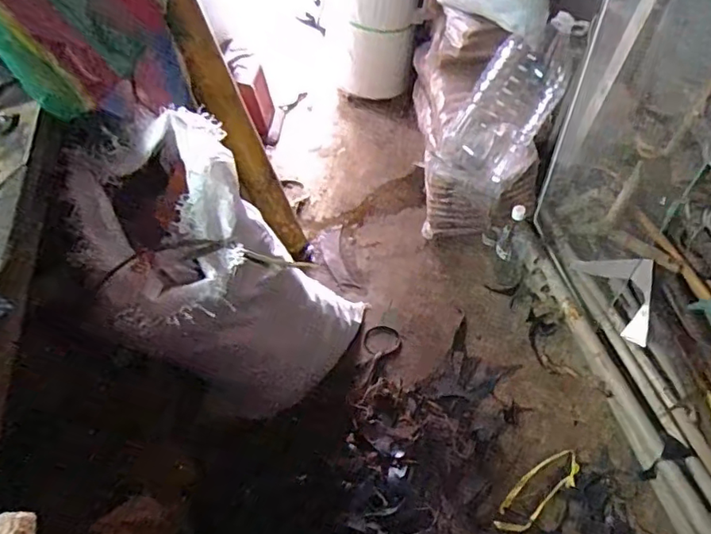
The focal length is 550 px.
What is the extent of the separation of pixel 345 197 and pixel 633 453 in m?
1.107

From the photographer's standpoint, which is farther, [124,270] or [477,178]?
[477,178]

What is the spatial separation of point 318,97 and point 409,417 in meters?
1.278

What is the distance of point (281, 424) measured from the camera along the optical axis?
51.87 inches

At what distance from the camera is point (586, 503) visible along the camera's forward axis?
115.8 centimetres

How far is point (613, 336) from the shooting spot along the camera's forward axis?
1.257 m

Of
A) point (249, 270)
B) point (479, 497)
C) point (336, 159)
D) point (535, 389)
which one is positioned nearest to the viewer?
point (249, 270)

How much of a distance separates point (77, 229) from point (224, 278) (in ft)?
0.832

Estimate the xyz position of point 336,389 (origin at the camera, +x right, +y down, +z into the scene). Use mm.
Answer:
(-40, 317, 1401)

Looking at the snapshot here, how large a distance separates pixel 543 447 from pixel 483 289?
1.521 ft

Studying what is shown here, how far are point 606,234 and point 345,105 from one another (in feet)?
3.566

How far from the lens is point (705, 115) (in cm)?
117.2

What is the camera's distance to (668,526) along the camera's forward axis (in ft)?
3.550

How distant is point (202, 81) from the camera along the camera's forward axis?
3.647 ft

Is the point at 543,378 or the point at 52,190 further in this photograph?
the point at 543,378

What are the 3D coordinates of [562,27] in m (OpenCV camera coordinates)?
(0.508, -0.579, 1.322)

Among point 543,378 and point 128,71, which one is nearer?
point 128,71

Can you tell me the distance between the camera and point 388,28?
1.819 metres

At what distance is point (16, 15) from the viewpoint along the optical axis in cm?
80.4

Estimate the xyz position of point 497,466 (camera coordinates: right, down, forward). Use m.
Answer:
(0.339, 0.472, 1.230)

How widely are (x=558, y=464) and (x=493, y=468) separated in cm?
15.5

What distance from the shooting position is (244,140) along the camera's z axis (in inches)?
51.09

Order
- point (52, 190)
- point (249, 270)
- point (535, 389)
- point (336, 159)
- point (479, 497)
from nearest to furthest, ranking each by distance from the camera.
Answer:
point (52, 190) < point (249, 270) < point (479, 497) < point (535, 389) < point (336, 159)
